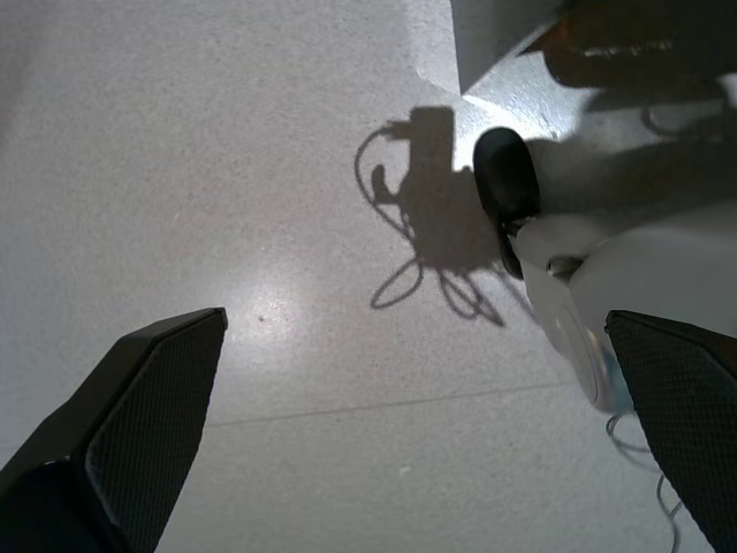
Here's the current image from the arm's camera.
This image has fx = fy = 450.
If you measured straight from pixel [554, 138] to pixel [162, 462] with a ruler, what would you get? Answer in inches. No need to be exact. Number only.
22
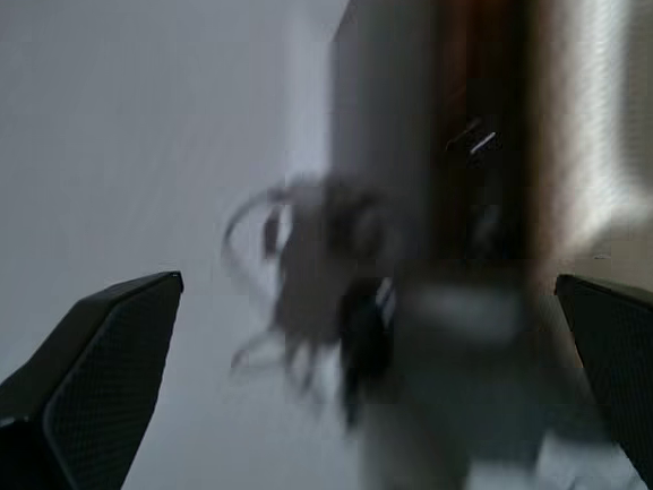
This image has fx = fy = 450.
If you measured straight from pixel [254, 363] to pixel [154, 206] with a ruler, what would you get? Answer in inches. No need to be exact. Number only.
10
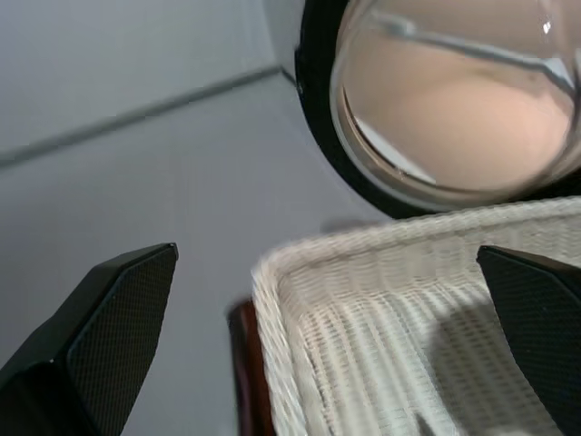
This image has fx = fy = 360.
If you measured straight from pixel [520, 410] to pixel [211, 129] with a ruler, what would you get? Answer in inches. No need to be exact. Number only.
54
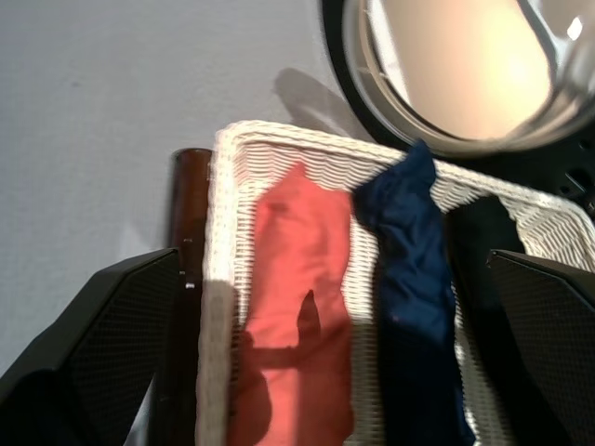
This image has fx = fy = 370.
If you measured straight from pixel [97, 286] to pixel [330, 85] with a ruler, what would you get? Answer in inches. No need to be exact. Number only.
34
